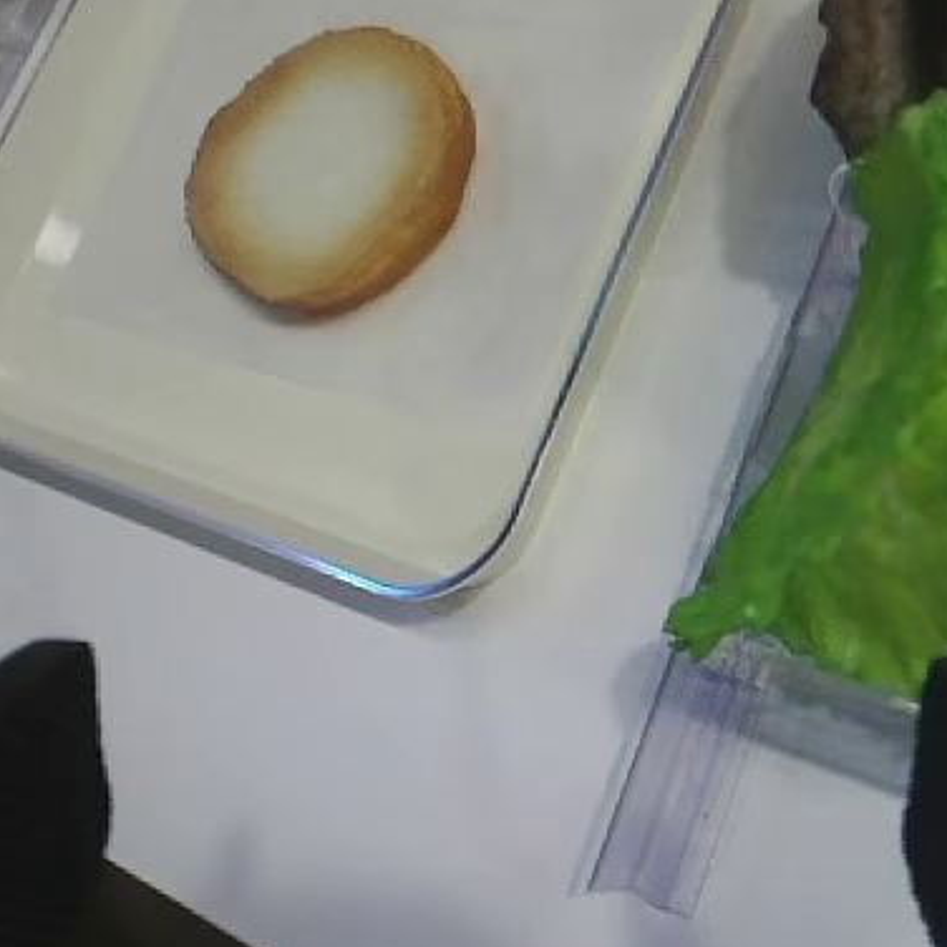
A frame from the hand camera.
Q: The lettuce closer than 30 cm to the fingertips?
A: Yes.
